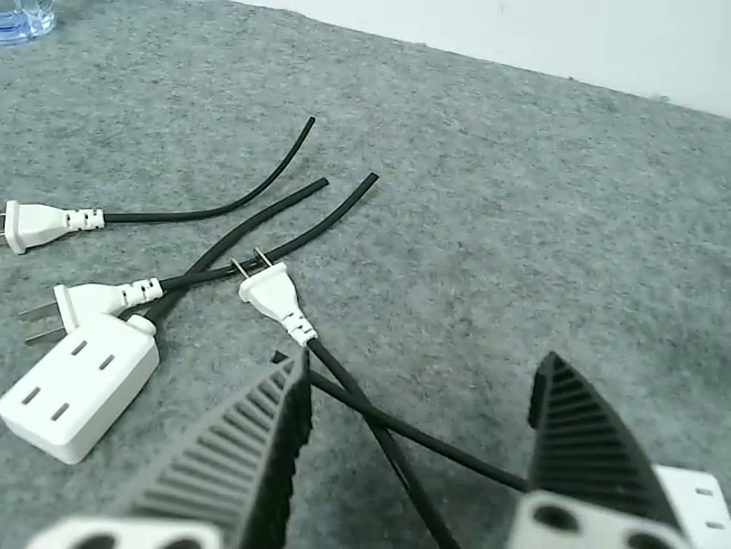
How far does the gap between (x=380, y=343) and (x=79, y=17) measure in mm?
320

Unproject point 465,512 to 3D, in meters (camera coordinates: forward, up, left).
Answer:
(0.193, -0.089, -0.038)

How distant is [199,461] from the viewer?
0.291ft

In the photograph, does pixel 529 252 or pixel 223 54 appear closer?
pixel 529 252

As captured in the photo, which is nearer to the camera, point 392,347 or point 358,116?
point 392,347

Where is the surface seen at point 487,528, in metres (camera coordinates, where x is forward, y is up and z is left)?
(0.190, -0.093, -0.046)

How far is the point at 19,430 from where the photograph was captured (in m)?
0.17

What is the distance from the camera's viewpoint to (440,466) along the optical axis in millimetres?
202

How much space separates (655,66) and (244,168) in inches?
12.90

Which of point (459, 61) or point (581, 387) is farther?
point (459, 61)

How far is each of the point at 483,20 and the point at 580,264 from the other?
22.1 cm

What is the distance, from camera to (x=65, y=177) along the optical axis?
0.26 metres

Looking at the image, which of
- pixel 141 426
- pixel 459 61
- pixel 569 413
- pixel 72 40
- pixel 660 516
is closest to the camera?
pixel 660 516

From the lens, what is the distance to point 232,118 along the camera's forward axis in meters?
0.32

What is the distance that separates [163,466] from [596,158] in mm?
348

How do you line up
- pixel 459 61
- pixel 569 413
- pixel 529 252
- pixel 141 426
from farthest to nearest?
pixel 459 61 → pixel 529 252 → pixel 141 426 → pixel 569 413

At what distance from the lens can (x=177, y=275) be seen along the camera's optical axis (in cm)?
23.7

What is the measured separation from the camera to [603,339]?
256 mm

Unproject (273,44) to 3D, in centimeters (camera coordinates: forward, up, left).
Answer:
(38.0, 16.9, 6.6)

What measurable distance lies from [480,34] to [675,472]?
337 millimetres

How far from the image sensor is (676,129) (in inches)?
15.54

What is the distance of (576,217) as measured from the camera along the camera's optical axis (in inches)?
12.24

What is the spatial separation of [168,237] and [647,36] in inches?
14.56
